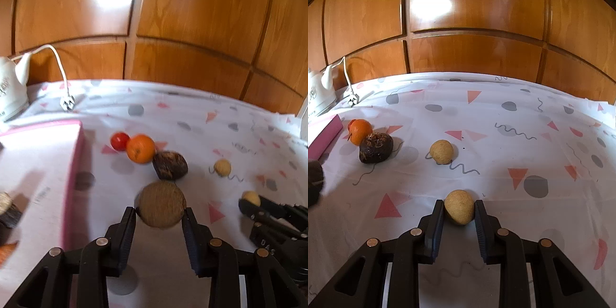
Distance of the round brown fruit at (161, 204) relative to pixel (294, 141)? I need it in inches. Just the number.
23.7
how far away is the pink box at (73, 169) from the camera in this shot
I need it in inches. Just the number.
6.7
Quick check: how far is pixel (184, 172) from the pink box at (73, 169)? I need it in inches. Just the number.
5.5
What distance is the round brown fruit at (161, 204) from the camera at? I need it in inches. Just the number.
4.1
Could you estimate how far pixel (267, 226) is from the camera? I need it in inches. Just the number.
4.9
Tell me whether pixel (294, 141) is closer to the camera than pixel (127, 163). True or false?
False.
How far off is pixel (127, 250) from whoever took this picture? I need it in inches. Just the number.
3.2
